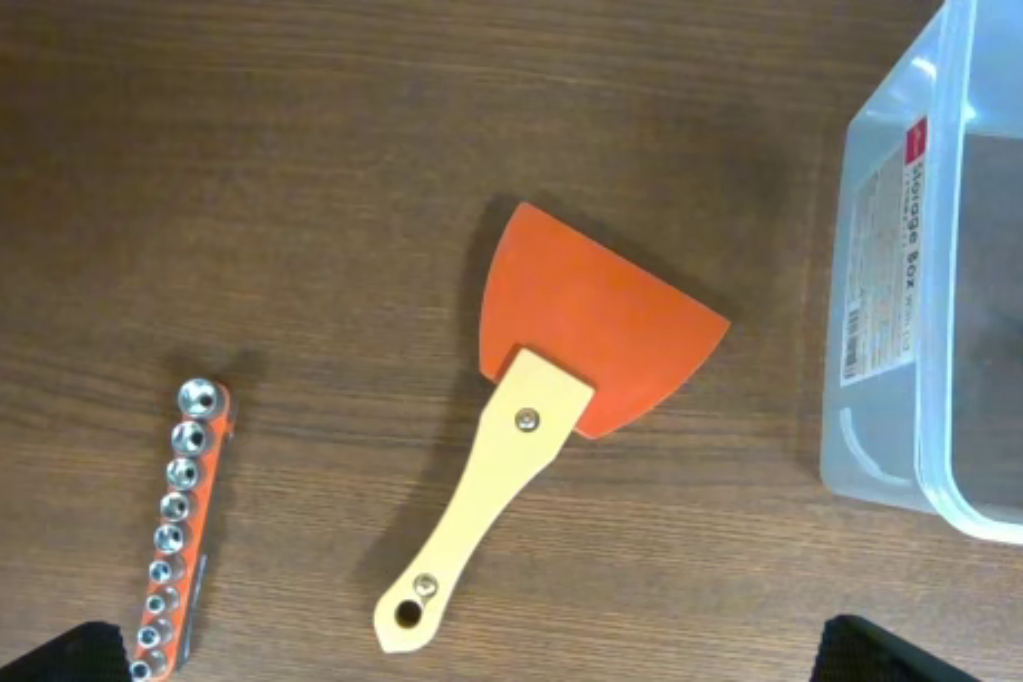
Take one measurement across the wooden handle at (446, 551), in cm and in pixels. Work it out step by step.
True size ~ 12.7 cm
Opposite edges: (386, 649), (558, 370)
Apparent size = sqrt((558 - 386)**2 + (649 - 370)**2) = 328 px
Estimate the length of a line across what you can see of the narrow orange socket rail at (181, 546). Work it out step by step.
True size ~ 11.9 cm
Opposite edges: (157, 680), (211, 382)
Apparent size = sqrt((211 - 157)**2 + (680 - 382)**2) = 303 px
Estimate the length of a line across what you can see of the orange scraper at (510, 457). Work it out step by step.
True size ~ 18.0 cm
Opposite edges: (395, 652), (627, 260)
Apparent size = sqrt((627 - 395)**2 + (652 - 260)**2) = 456 px
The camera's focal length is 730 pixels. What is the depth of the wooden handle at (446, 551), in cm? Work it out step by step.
Distance from the camera = focal length * true size / apparent size = 730 * 12.7 / 328 = 28.3 cm
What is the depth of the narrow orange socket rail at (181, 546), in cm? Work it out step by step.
Distance from the camera = focal length * true size / apparent size = 730 * 11.9 / 303 = 28.7 cm
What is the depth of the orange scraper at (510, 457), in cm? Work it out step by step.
Distance from the camera = focal length * true size / apparent size = 730 * 18.0 / 456 = 28.8 cm
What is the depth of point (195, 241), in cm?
31.5
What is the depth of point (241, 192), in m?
0.32
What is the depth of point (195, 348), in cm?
30.9
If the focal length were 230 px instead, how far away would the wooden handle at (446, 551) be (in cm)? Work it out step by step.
Distance from the camera = focal length * true size / apparent size = 230 * 12.7 / 328 = 8.9 cm
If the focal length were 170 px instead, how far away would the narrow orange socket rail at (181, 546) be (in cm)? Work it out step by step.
Distance from the camera = focal length * true size / apparent size = 170 * 11.9 / 303 = 6.7 cm
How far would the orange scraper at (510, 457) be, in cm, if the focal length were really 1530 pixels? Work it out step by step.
Distance from the camera = focal length * true size / apparent size = 1530 * 18.0 / 456 = 60.4 cm
